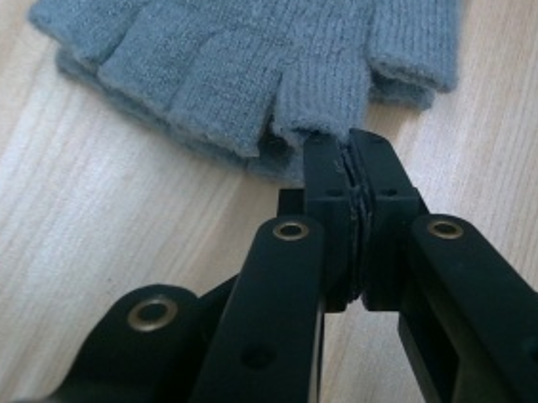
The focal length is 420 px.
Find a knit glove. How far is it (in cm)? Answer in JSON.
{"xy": [239, 35], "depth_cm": 11.9}
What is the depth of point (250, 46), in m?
0.118
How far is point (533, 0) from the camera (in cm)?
16.2
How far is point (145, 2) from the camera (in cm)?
13.1
